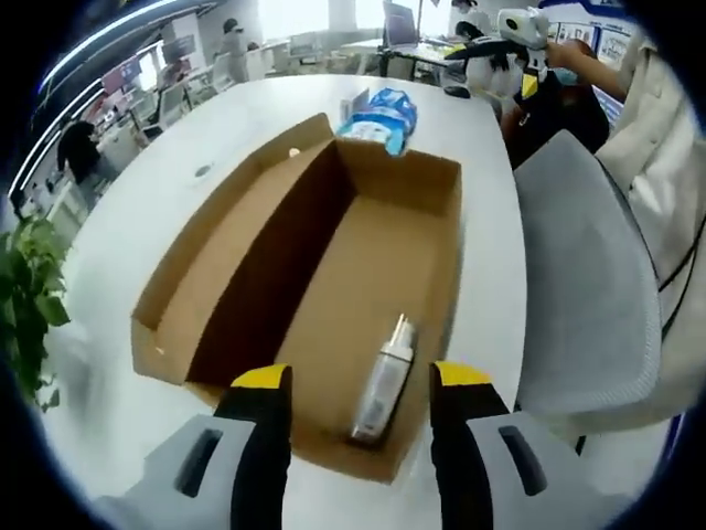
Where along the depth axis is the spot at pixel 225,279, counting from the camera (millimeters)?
157 mm.
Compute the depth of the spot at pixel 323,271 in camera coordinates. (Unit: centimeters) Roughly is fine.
26 cm.
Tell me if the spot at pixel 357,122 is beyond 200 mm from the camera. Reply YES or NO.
YES.
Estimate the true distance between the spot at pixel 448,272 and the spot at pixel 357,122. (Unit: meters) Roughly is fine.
0.34 m.
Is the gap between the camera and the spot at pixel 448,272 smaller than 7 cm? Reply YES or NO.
NO.
